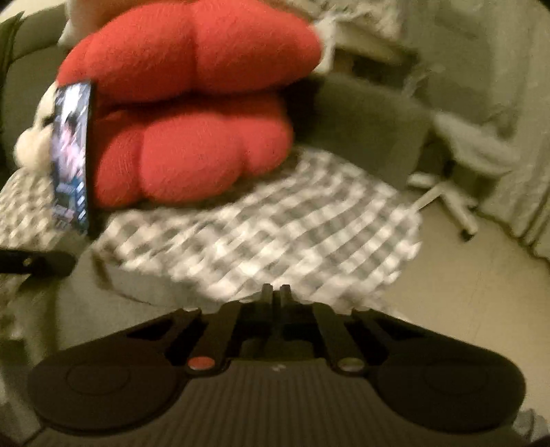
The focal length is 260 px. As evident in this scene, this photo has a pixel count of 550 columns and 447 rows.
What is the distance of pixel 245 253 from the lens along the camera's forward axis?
22.3cm

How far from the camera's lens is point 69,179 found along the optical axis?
0.586 ft

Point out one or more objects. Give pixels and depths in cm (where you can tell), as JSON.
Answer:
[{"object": "bare floor", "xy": [463, 292], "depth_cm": 70.3}, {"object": "checked cover", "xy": [275, 234], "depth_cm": 25.0}, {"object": "sofa", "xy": [361, 127], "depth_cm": 29.9}, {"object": "swivel chair", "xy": [457, 161]}]

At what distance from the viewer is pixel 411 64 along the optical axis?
0.784 metres

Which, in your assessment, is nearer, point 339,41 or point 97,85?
point 97,85

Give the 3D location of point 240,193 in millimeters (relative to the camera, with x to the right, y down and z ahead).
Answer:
(-42, -41, 300)

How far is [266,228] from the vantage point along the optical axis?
9.91 inches

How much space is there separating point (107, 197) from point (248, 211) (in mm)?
147

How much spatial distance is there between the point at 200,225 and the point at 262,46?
0.189 m

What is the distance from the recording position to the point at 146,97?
0.640 feet

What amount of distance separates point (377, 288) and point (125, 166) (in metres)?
0.297

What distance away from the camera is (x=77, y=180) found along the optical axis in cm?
18.1

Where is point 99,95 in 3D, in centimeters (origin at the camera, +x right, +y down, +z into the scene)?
(-16.1, -12.1, 16.8)

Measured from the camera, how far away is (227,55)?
192 millimetres

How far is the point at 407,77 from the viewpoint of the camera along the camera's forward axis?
85.1 centimetres

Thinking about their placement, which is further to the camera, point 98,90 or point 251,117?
point 251,117

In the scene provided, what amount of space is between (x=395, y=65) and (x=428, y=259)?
948mm

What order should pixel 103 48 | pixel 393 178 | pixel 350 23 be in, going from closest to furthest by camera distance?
pixel 103 48
pixel 393 178
pixel 350 23
